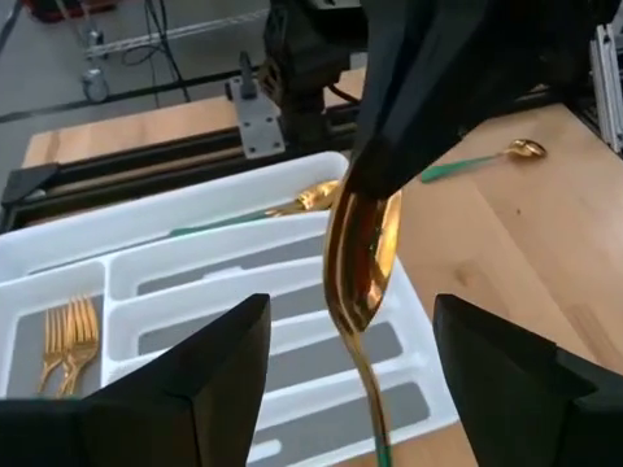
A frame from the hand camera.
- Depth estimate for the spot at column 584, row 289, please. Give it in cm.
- The camera sees the spot at column 584, row 289 at a depth of 39.8 cm.
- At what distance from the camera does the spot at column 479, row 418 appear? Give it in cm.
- The range from the camera to the spot at column 479, row 418 is 8.5 cm.
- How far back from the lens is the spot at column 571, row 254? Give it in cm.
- The camera is separated from the spot at column 571, row 254 by 42.3 cm.
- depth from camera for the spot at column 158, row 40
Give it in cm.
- Measured from the camera, the spot at column 158, row 40 is 238.7 cm away.
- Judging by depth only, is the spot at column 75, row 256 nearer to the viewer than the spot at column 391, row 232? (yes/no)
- no
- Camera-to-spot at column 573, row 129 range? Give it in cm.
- The z-distance from the camera to the spot at column 573, row 129 is 54.3 cm.
